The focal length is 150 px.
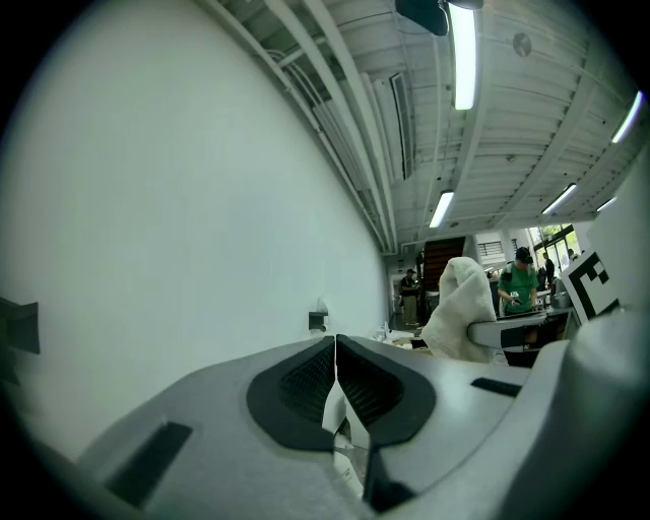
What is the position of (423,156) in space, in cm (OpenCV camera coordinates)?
(122.1, -136.0, 160.8)

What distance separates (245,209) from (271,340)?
0.52 meters

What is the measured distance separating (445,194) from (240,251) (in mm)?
2527

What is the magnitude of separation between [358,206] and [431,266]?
3795 millimetres

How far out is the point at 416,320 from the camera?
3.96m

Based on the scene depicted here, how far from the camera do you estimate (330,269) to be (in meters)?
1.13

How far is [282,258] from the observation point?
2.253ft

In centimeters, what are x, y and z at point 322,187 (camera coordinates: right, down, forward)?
(-5.7, -59.6, 117.9)

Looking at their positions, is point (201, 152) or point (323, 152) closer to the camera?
point (201, 152)

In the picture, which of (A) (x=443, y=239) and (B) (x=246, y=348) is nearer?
(B) (x=246, y=348)

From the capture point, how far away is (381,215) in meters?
2.43

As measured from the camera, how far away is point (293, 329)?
68.0 cm

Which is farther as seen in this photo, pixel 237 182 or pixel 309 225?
pixel 309 225

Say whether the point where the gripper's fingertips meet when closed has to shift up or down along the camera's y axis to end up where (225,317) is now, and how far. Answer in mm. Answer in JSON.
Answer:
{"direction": "down", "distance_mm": 122}

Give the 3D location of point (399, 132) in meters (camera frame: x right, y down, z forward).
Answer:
(0.664, -1.218, 1.137)

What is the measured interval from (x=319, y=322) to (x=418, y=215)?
3250 millimetres

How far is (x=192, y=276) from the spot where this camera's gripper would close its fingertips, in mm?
436

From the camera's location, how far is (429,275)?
183.65 inches

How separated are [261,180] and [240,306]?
1.713 ft

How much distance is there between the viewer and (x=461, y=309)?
0.517 feet

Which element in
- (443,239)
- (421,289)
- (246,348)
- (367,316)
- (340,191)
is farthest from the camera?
(421,289)

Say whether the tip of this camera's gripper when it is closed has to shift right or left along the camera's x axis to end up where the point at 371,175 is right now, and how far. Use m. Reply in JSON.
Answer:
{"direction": "right", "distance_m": 0.462}

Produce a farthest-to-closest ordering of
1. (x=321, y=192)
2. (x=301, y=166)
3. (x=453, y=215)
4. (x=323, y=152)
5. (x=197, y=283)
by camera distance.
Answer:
(x=453, y=215) > (x=323, y=152) > (x=321, y=192) > (x=301, y=166) > (x=197, y=283)

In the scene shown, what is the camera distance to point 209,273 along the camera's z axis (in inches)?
14.96

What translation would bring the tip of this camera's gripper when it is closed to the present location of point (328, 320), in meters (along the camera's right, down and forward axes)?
(-0.013, 0.269, 0.687)

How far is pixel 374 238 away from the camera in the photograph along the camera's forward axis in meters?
3.49

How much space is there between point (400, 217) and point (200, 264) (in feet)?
11.53
